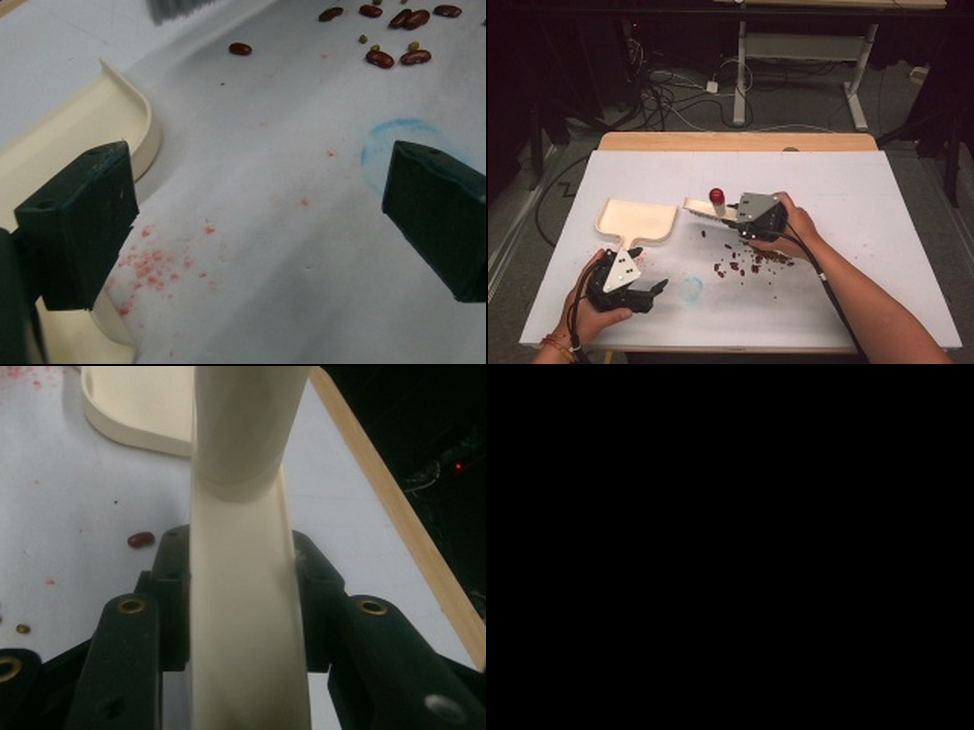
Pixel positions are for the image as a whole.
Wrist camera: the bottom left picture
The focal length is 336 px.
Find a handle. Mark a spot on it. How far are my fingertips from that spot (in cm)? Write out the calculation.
Where the fingertips would meet: pixel (231, 564), depth ≈ 11.2 cm
Handle: pixel (242, 552), depth ≈ 8.8 cm
Ahead = object depth - fingertip depth = 8.8 - 11.2 = -2.4 cm
Right of the fingertips ≈ 0.1 cm
Down from the fingertips ≈ -0.5 cm
Total distance = √(ahead² + right² + down²) = √((-2.4)² + 0.1² + (-0.5)²) = 2.5 cm
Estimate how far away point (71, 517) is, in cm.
18.4
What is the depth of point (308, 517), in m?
0.277
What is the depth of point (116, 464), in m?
0.216
